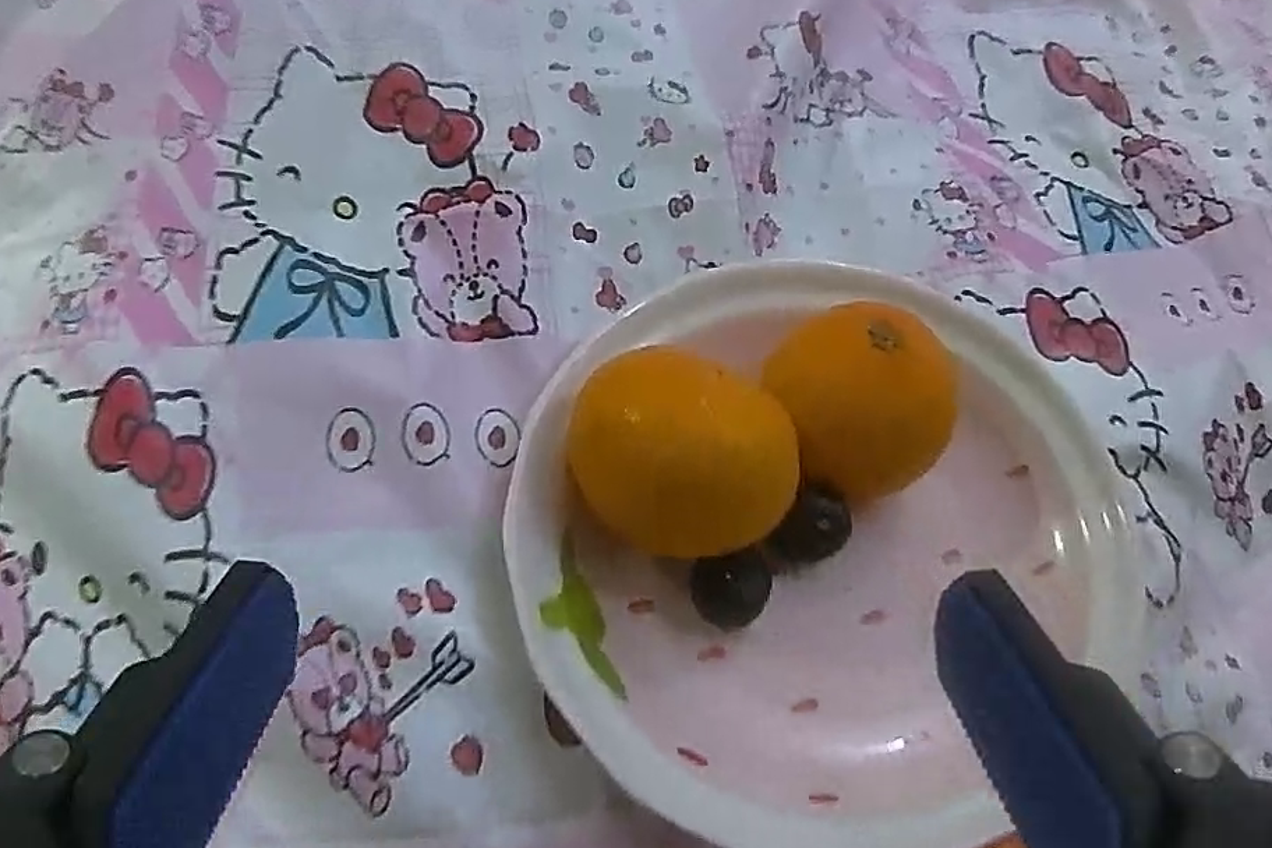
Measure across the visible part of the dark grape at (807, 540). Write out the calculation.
True size ≈ 2.5 cm
Edge pixels: (791, 565), (837, 494)
Size in the image = √((837 - 791)² + (565 - 494)²) = 85 px
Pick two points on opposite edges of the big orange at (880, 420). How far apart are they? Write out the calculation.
True size ≈ 5.7 cm
Edge pixels: (829, 310), (909, 482)
Size in the image = √((909 - 829)² + (482 - 310)²) = 190 px
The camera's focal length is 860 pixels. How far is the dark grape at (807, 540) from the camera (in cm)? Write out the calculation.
Distance = focal length · true size / size in the image = 860 · 2.5 / 85 = 25.3 cm
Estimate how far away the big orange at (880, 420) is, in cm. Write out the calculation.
Distance = focal length · true size / size in the image = 860 · 5.7 / 190 = 25.8 cm
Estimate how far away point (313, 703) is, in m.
0.20
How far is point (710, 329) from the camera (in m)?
0.28
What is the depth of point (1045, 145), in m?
0.36
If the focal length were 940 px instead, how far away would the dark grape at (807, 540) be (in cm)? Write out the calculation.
Distance = focal length · true size / size in the image = 940 · 2.5 / 85 = 27.6 cm
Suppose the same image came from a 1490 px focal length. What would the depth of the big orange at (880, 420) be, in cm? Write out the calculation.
Distance = focal length · true size / size in the image = 1490 · 5.7 / 190 = 44.7 cm
